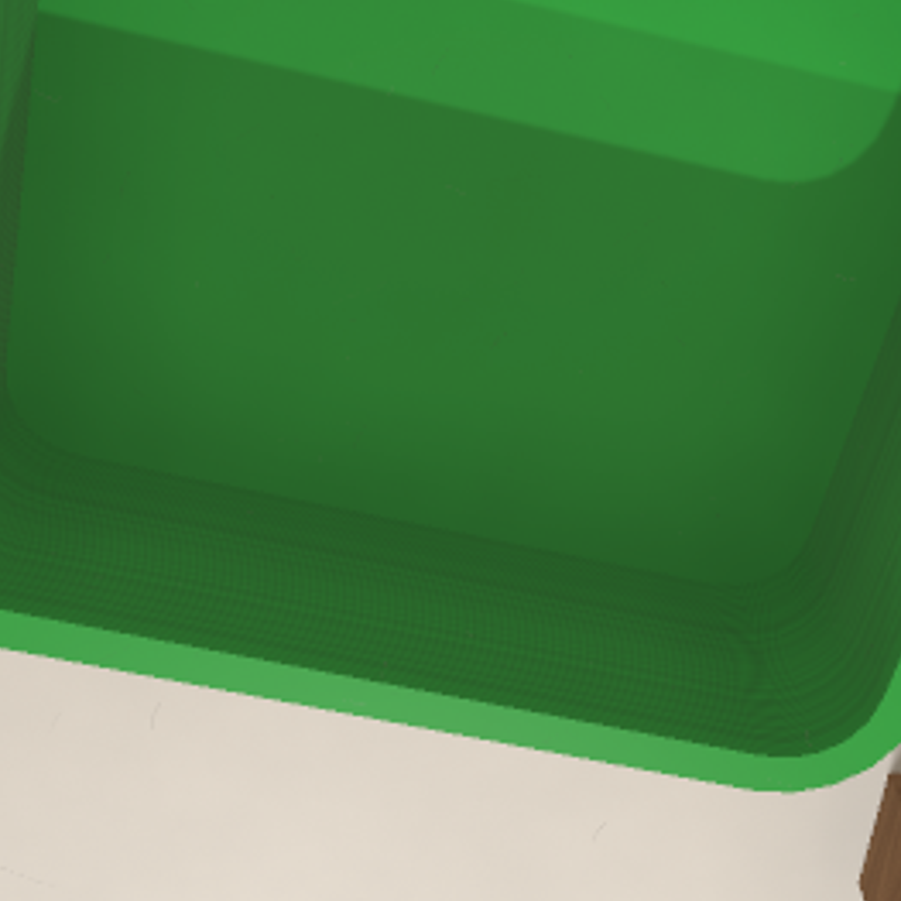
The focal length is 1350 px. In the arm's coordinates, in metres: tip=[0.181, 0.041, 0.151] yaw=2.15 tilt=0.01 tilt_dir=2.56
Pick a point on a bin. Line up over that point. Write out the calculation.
Bin: pixel (495, 227)
Going straight down, the gripper lands at: (487, 175)
Gap right in the image ≈ 0.001 m
Gap up in the image ≈ -0.011 m
Image right, in the arm's axes = (cos(yaw), sin(yaw)) = (cos(2.15), sin(2.15)) = (-0.547, 0.837)
Image up, in the arm's axes = (-sin(yaw), cos(yaw)) = (-0.837, -0.547)
Move = gap right · image right + gap up · image up = 0.001 · (-0.547, 0.837) + (-0.011) · (-0.837, -0.547) = (0.009, 0.007) m
Goal = tip + move = (0.181, 0.041) + (0.009, 0.007) = (0.190, 0.048) m
Distance to move = √(0.009² + 0.007²) = 0.011 m
Already lined up (within 0.02 m)? 0.011 < 0.02, so yes
